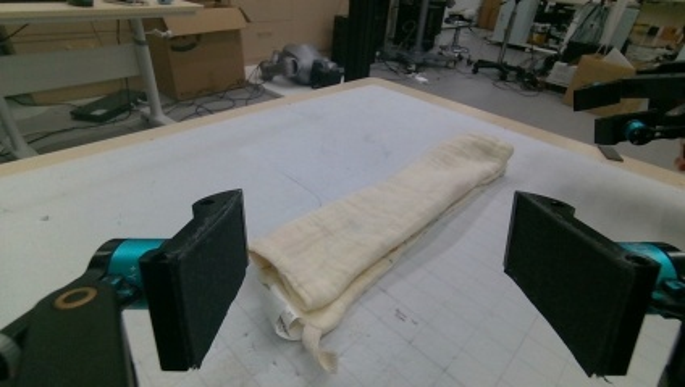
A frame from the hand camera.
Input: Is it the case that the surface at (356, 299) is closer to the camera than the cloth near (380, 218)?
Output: yes
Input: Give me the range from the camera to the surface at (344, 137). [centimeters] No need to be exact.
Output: Around 44 centimeters.
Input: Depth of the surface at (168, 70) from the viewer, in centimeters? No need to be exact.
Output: 210 centimeters, roughly.
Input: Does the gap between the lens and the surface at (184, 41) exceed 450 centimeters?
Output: no
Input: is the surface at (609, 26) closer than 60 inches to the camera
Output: no
